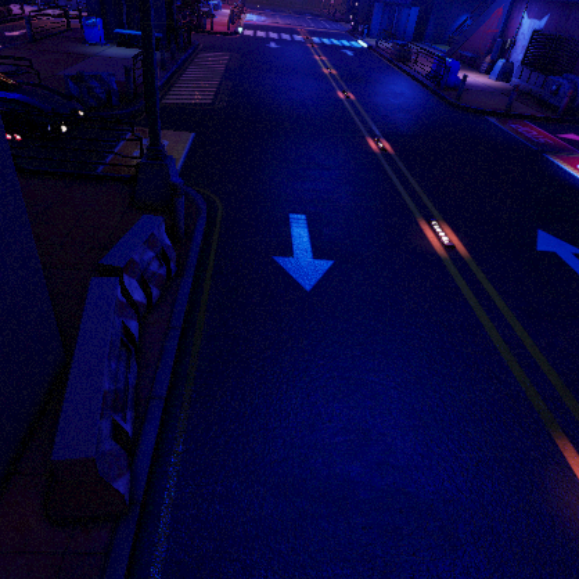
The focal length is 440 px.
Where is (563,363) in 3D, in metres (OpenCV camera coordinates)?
(3.94, 1.09, 6.47)

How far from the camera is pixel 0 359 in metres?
3.70

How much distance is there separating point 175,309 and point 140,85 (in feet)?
47.5

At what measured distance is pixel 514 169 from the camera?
14199 mm

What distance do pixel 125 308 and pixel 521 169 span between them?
13416 millimetres

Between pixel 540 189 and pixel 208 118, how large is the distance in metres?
10.5

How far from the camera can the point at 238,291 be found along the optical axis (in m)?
7.05

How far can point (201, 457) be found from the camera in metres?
4.45

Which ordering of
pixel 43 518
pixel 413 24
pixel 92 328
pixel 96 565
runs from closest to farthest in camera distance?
pixel 96 565, pixel 43 518, pixel 92 328, pixel 413 24

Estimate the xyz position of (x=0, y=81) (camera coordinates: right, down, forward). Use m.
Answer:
(-6.90, -4.92, 10.77)

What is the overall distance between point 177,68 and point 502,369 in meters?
20.9

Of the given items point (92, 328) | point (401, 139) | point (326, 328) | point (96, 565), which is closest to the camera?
point (96, 565)

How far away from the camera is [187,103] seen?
16.8m

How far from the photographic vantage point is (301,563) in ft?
12.1

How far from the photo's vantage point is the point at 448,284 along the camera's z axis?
7966mm

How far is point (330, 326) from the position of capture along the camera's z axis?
657cm

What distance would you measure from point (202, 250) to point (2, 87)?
7.09 meters

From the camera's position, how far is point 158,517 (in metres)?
3.88

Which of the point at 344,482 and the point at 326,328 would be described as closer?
the point at 344,482

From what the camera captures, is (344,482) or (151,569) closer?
(151,569)

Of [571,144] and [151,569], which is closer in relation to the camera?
[151,569]

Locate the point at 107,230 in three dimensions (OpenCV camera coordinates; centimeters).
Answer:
(-322, -101, 782)

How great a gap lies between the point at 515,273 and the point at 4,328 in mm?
8329
